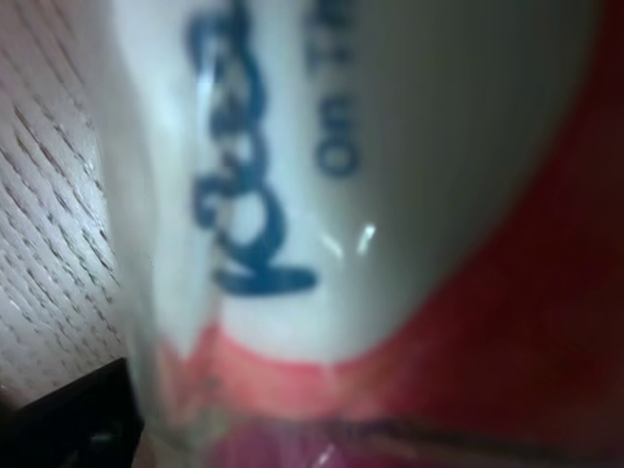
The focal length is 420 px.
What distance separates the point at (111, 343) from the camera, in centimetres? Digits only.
10.7

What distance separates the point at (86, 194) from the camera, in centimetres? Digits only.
9.2

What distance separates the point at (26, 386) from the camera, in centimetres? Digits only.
11.3

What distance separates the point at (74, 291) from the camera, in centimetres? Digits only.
10.1

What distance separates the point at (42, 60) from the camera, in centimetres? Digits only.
8.2

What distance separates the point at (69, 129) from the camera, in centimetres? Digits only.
8.7

